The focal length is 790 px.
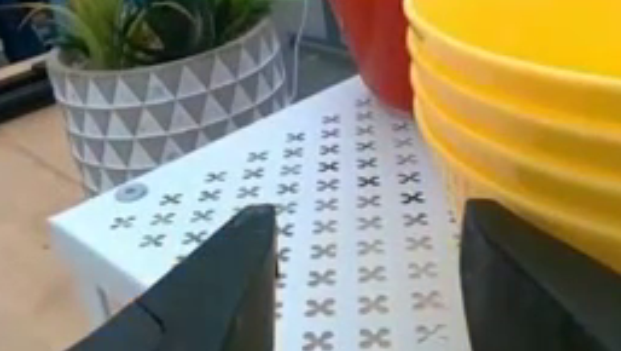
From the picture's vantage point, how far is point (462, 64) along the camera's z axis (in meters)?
0.108

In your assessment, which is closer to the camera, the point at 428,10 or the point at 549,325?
the point at 549,325

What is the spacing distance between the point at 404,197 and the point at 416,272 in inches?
1.39

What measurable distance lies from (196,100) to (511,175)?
0.303m

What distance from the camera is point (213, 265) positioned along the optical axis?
0.085m

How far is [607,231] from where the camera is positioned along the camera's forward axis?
0.315 feet

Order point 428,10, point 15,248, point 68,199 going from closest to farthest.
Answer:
point 428,10 → point 15,248 → point 68,199

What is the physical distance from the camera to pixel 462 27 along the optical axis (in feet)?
0.515

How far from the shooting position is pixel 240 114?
0.409 m

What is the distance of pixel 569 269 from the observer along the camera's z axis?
0.085 metres

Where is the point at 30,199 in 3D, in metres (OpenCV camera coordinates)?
(-0.201, 0.017, 0.557)

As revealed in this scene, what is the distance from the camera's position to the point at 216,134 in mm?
404

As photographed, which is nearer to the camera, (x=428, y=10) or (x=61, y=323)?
(x=428, y=10)

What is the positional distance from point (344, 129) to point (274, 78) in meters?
0.181

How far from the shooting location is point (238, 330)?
7.4cm

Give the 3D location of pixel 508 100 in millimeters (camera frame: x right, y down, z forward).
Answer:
(25, -10, 101)

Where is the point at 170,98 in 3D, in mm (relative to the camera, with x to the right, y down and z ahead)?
(-71, -39, 389)

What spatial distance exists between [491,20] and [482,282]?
0.084 m

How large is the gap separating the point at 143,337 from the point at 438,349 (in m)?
0.096

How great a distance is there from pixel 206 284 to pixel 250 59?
13.19 inches

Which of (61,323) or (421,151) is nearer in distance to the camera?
(421,151)

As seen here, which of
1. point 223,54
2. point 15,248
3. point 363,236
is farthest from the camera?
point 15,248

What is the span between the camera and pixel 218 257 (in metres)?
0.086
